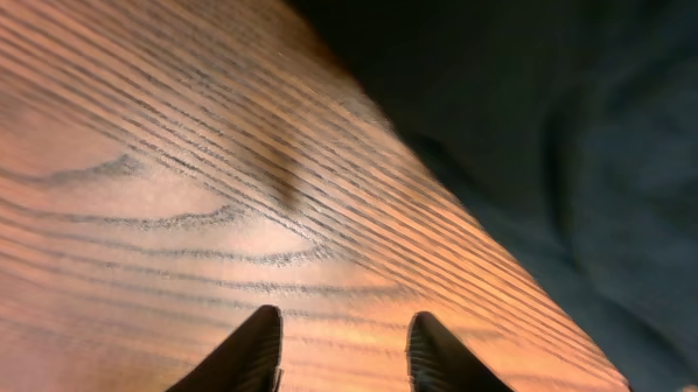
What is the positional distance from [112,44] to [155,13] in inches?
0.53

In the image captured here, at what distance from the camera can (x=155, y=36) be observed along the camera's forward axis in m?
0.09

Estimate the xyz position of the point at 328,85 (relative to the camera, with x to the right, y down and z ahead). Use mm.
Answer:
(-5, -28, 97)

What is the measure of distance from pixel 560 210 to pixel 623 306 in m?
0.06

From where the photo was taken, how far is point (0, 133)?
9.8 cm

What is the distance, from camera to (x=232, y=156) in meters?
0.10

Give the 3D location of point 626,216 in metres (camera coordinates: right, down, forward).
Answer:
(0.090, 0.007, 0.123)

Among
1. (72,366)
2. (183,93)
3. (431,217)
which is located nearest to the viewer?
(183,93)

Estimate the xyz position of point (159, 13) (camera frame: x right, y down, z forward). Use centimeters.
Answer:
(-4.4, -4.2, 8.7)

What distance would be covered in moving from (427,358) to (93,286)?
111 mm

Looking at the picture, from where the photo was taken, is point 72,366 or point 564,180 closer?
point 564,180

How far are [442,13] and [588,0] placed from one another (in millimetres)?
36

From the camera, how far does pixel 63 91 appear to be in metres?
0.09

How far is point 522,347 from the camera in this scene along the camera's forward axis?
0.15 meters

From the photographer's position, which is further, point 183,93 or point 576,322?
point 576,322

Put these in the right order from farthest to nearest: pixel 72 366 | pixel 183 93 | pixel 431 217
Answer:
pixel 72 366 → pixel 431 217 → pixel 183 93

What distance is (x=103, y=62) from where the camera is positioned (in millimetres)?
91

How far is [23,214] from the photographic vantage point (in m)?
0.11

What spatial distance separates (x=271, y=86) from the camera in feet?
0.32

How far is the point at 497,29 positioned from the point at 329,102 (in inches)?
1.78

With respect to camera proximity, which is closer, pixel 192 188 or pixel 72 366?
pixel 192 188

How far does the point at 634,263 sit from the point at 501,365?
6.4cm

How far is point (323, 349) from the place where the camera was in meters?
0.14
